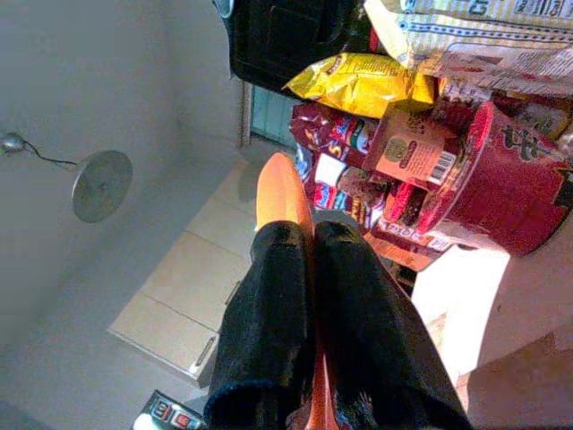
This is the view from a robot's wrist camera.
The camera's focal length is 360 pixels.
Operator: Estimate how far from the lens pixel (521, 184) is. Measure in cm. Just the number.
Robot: 25.8
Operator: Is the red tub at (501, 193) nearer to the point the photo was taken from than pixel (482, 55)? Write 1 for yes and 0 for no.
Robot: 0
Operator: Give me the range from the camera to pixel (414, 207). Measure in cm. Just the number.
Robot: 37.6
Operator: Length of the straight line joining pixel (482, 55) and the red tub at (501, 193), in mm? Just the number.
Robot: 101
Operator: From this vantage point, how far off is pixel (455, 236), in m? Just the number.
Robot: 0.306
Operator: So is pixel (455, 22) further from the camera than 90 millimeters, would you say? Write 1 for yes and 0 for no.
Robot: 1
